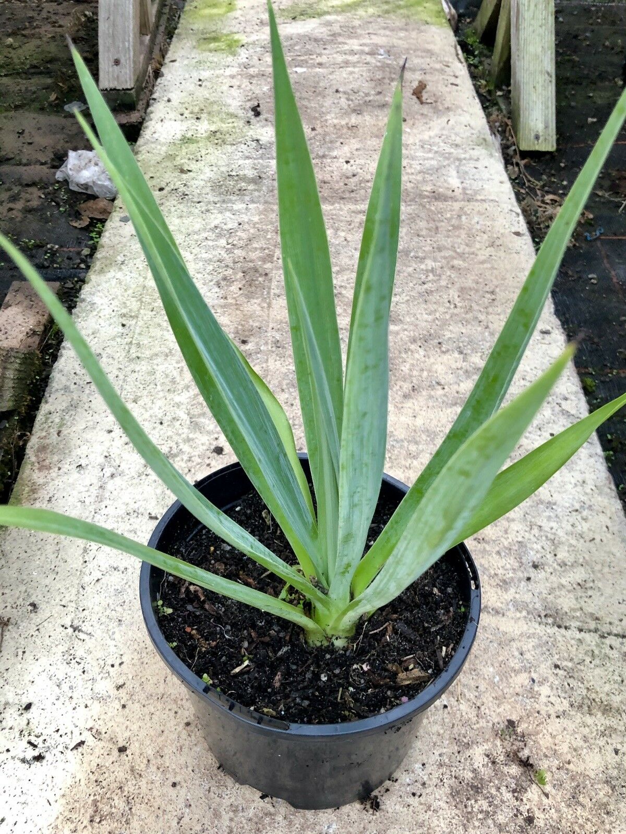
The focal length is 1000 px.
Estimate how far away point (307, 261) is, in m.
0.508
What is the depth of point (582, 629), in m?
0.730
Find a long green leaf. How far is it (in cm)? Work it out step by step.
Position in the image: (207, 348)
Endpoints: (77, 56), (320, 577)
Size in the image = sqrt((320 - 77)**2 + (577 - 56)**2) = 575 px
True size ~ 29.2 cm
Distance = focal length * true size / size in the image = 1000 * 29.2 / 575 = 50.8 cm
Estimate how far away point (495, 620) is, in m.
0.735
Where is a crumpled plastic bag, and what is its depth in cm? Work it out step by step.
Position in the image: (87, 174)
Endpoints: (66, 159), (115, 195)
Size in the image = sqrt((115 - 66)**2 + (195 - 159)**2) = 61 px
True size ~ 6.9 cm
Distance = focal length * true size / size in the image = 1000 * 6.9 / 61 = 113.1 cm
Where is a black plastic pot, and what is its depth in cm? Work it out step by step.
Position in the image: (285, 741)
Endpoints: (162, 519), (377, 786)
Size in the image = sqrt((377 - 162)**2 + (786 - 519)**2) = 343 px
True size ~ 20.3 cm
Distance = focal length * true size / size in the image = 1000 * 20.3 / 343 = 59.2 cm
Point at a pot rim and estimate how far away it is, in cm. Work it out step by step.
Position in the image: (285, 723)
Endpoints: (147, 625), (460, 671)
Size in the image = sqrt((460 - 147)**2 + (671 - 625)**2) = 316 px
True size ~ 17.3 cm
Distance = focal length * true size / size in the image = 1000 * 17.3 / 316 = 54.7 cm
